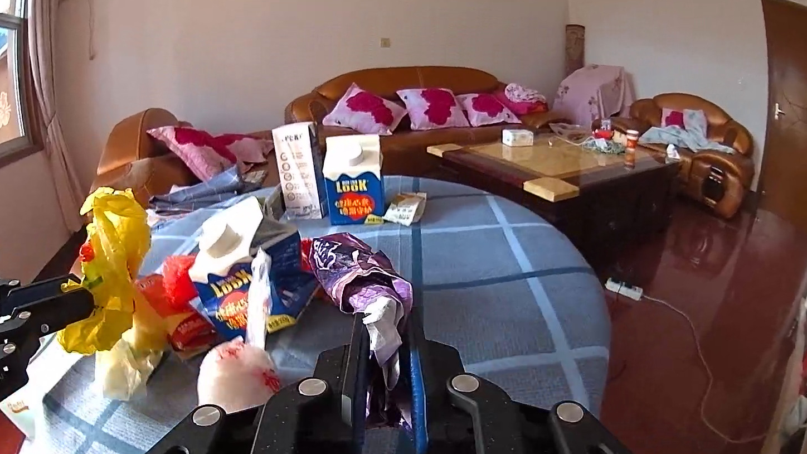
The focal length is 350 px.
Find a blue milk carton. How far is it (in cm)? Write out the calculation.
Location: (353, 181)
Edges: (325, 182), (381, 177)
Span in pixels = √((381 - 325)² + (182 - 177)²) = 56 px
Real span ≈ 7.0 cm
Depth = focal length × real span / span in pixels = 350 × 7.0 / 56 = 43.8 cm
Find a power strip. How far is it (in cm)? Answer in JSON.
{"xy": [616, 287], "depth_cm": 118.3}
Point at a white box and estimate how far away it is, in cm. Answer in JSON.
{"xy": [297, 154], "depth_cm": 43.5}
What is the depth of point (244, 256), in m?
0.221
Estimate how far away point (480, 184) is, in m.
1.304
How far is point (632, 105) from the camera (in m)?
2.670
